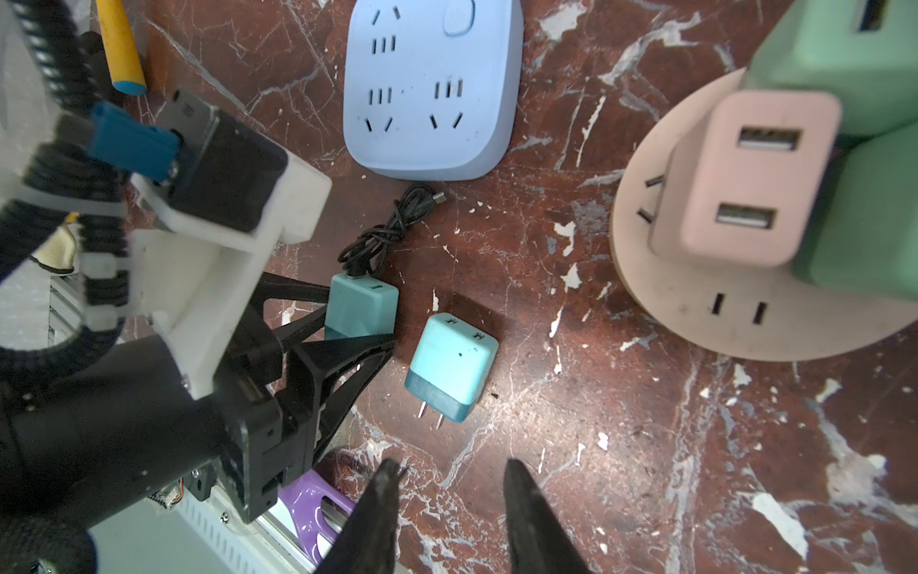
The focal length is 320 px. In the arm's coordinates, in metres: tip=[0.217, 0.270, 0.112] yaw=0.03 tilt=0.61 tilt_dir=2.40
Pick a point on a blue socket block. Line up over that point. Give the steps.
Blue socket block: pixel (454, 355)
Going straight down, the gripper lands at: (524, 373)
Error right in the image ≈ -0.032 m
Error up in the image ≈ 0.013 m
Image right, in the arm's axes = (cos(yaw), sin(yaw)) = (cos(0.03), sin(0.03)) = (1.000, 0.030)
Image up, in the arm's axes = (-sin(yaw), cos(yaw)) = (-0.030, 1.000)
Move = error right × image right + error up × image up = -0.032 × (1.000, 0.030) + 0.013 × (-0.030, 1.000) = (-0.032, 0.012) m
New position = tip + move = (0.217, 0.270) + (-0.032, 0.012) = (0.185, 0.282) m
Length of the move = √((-0.032)² + 0.012²) = 0.034 m
Lined up to begin with (within 0.02 m)? 0.034 ≥ 0.02, so no
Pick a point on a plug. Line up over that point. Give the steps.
Plug: pixel (747, 162)
Going straight down, the gripper lands at: (524, 373)
Error right in the image ≈ 0.073 m
Error up in the image ≈ 0.081 m
Image right, in the arm's axes = (cos(yaw), sin(yaw)) = (cos(0.03), sin(0.03)) = (1.000, 0.030)
Image up, in the arm's axes = (-sin(yaw), cos(yaw)) = (-0.030, 1.000)
Move = error right × image right + error up × image up = 0.073 × (1.000, 0.030) + 0.081 × (-0.030, 1.000) = (0.071, 0.083) m
New position = tip + move = (0.217, 0.270) + (0.071, 0.083) = (0.288, 0.353) m
Length of the move = √(0.071² + 0.083²) = 0.109 m
Lined up to begin with (within 0.02 m)? 0.109 ≥ 0.02, so no
